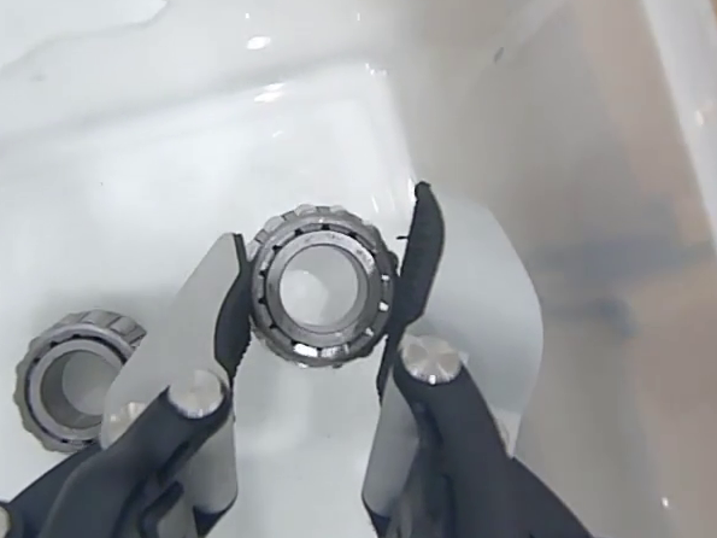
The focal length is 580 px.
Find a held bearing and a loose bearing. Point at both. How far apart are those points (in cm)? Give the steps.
Held bearing: pixel (319, 343), depth ≈ 12.3 cm
Loose bearing: pixel (75, 352), depth ≈ 15.1 cm
Difference across the image ≈ 6.3 cm
Depth difference = 15.1 - 12.3 = 2.8 cm
Straight-line distance = √(difference across the image² + depth difference²) = √(6.3² + 2.8²) = 6.9 cm
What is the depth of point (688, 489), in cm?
9.2
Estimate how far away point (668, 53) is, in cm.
7.6
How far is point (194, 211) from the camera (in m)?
0.169
